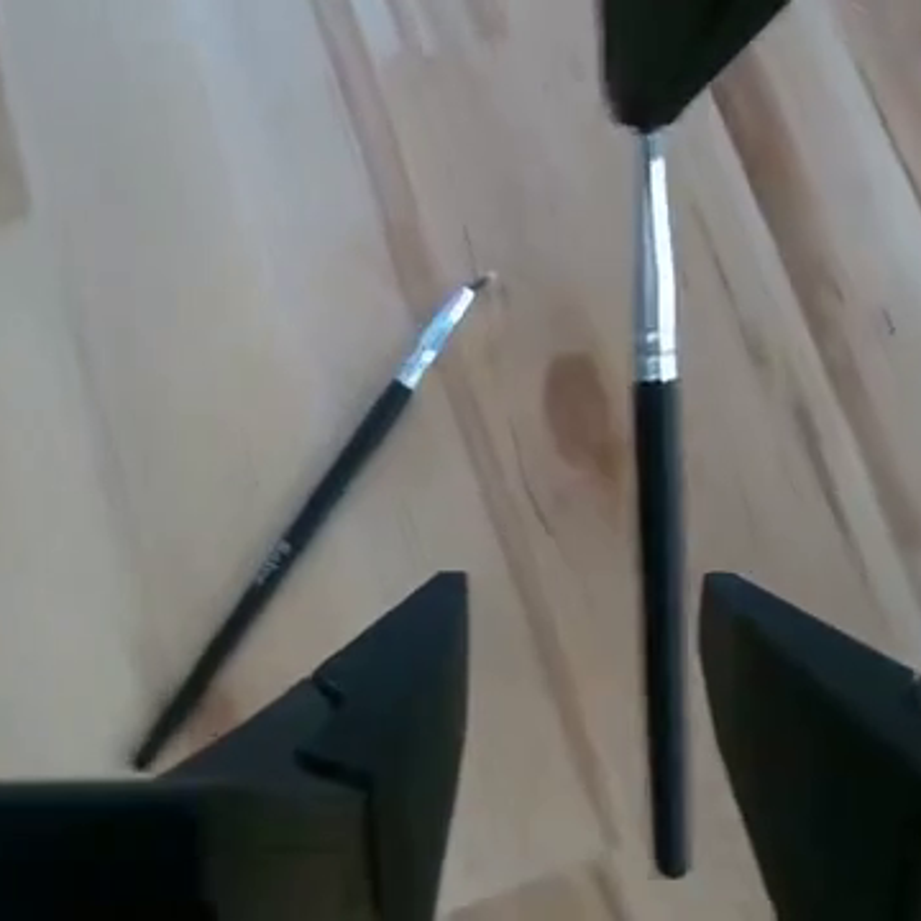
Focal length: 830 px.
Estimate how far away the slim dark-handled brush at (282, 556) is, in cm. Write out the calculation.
Actual size ≈ 14.0 cm
Edges: (137, 765), (479, 277)
Size in pixels = √((479 - 137)² + (765 - 277)²) = 596 px
Distance from the camera = focal length × actual size / size in pixels = 830 × 14.0 / 596 = 19.5 cm
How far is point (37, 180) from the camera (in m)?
0.210
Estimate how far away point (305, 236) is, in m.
0.212
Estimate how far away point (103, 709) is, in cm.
18.6
